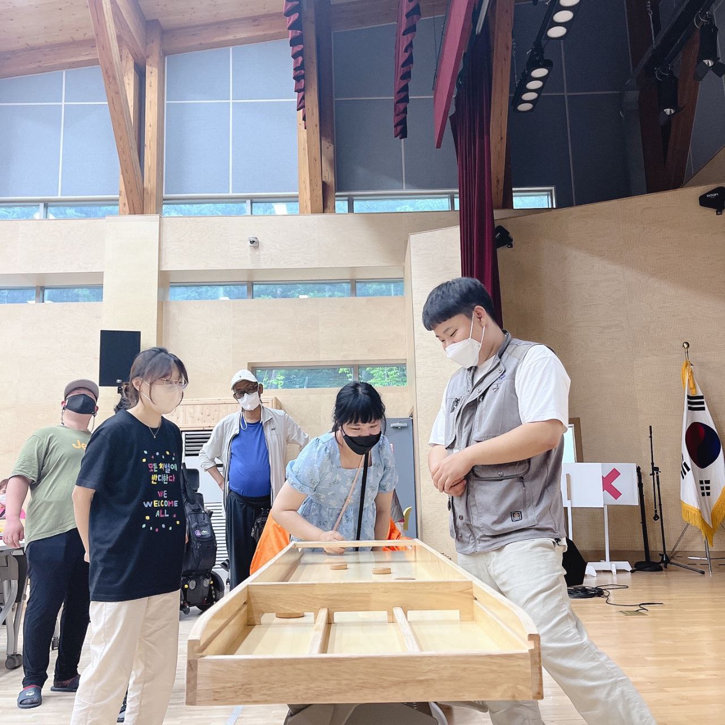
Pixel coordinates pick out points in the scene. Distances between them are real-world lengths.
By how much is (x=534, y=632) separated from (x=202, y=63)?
967 centimetres

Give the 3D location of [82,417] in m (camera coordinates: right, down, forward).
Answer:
(-1.29, 0.26, 3.20)

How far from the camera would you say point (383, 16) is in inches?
360

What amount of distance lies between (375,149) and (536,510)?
801 cm

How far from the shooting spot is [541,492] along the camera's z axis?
5.93 ft

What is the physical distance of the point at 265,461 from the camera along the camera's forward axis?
396cm

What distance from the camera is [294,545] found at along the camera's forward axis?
2307mm

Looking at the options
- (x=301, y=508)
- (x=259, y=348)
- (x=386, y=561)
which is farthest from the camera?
(x=259, y=348)

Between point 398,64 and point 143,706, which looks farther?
point 398,64

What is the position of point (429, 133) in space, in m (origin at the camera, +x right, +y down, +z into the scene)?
(0.89, -3.05, 9.20)

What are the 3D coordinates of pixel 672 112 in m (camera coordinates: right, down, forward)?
(3.47, -2.79, 7.73)

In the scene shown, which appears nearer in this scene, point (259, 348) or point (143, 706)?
point (143, 706)

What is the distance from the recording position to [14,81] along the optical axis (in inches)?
357

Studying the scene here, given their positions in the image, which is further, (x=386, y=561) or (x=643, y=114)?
(x=643, y=114)

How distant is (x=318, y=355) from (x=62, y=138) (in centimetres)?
444

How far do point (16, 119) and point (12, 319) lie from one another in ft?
8.89

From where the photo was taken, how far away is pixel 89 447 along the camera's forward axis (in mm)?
2100

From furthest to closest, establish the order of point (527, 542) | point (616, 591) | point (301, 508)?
point (616, 591)
point (301, 508)
point (527, 542)

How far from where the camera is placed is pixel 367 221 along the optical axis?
8594 millimetres

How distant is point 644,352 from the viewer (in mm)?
7484

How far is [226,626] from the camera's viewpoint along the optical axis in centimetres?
115

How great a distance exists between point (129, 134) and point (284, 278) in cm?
243

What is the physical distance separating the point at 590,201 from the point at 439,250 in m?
2.78
